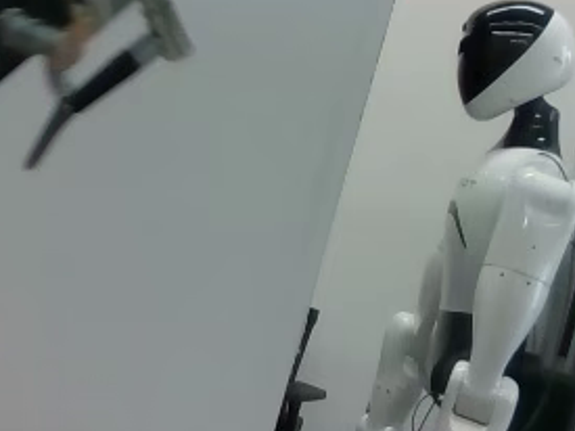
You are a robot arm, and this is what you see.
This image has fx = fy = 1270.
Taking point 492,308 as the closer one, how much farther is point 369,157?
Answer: 77 cm
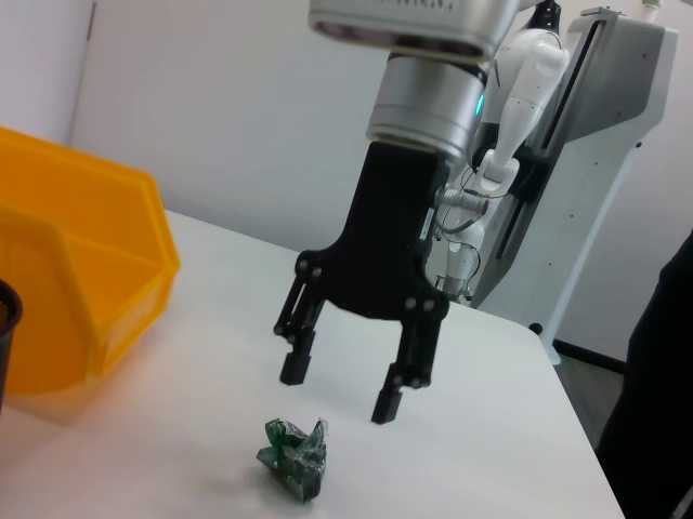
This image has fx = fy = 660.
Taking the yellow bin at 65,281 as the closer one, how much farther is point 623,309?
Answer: 231 cm
